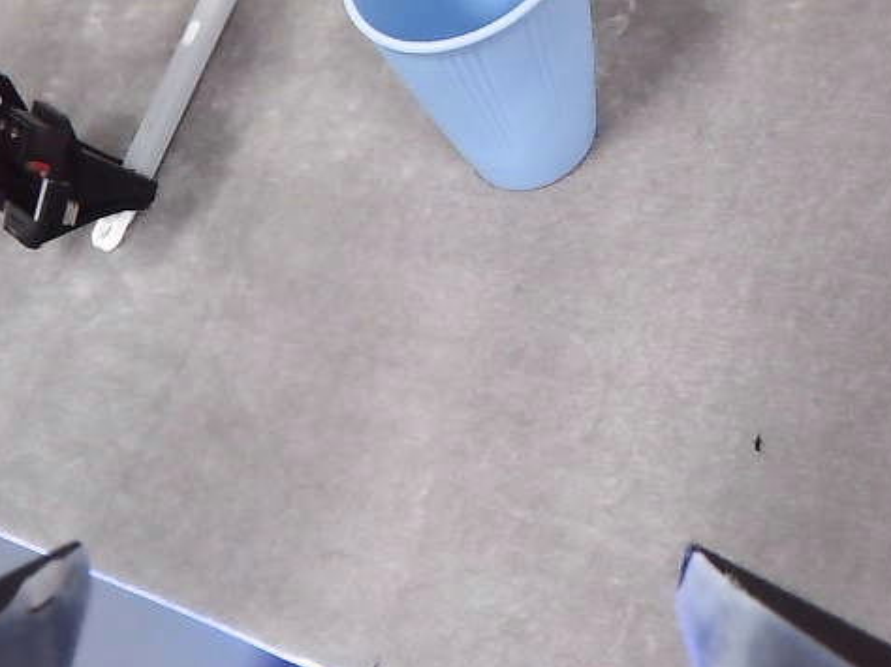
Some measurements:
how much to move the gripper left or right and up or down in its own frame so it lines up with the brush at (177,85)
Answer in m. 0.111 m left and 0.066 m up
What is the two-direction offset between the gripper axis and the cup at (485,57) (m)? 0.031 m right and 0.077 m up
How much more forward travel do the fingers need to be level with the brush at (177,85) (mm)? 366 mm
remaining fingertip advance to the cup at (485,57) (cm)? 17.3 cm
